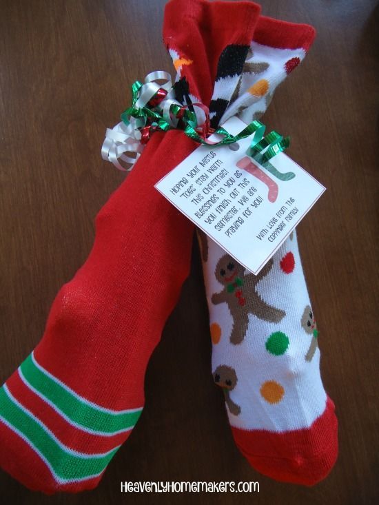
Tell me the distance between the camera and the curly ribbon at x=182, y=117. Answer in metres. 0.424 meters
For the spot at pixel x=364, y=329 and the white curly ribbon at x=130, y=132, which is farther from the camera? the spot at pixel x=364, y=329
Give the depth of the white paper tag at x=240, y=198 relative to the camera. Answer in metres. 0.391 meters
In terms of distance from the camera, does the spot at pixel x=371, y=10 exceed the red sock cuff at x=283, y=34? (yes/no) yes
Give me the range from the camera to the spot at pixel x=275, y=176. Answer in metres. 0.400 meters
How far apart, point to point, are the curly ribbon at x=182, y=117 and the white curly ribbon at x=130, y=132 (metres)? 0.056 meters
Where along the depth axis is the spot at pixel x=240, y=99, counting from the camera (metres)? 0.426 meters
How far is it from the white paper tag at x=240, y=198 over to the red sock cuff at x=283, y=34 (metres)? 0.150 meters
